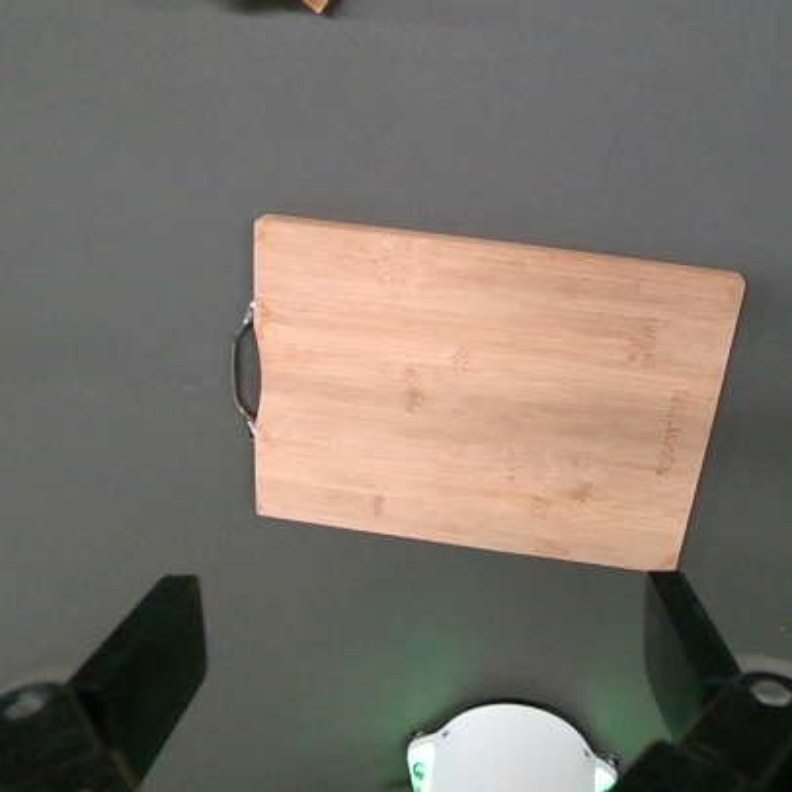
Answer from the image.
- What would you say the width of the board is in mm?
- 326 mm.
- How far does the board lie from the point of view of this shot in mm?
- 540 mm.
